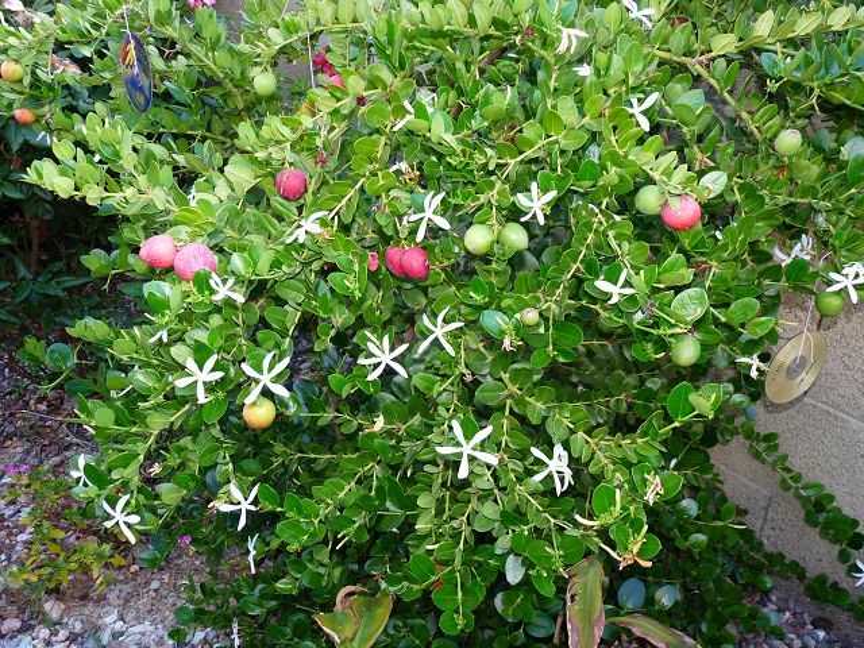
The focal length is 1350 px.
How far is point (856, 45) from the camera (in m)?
1.32
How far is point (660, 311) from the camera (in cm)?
119.4
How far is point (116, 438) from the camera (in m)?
1.39
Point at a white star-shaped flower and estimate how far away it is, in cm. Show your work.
Pixel: (467, 448)
Endpoints: (435, 448), (497, 461)
Size in the image = sqrt((497 - 435)^2 + (461 - 448)^2) = 63 px
True size ≈ 5.8 cm
Distance = focal length * true size / size in the image = 1350 * 5.8 / 63 = 124.3 cm
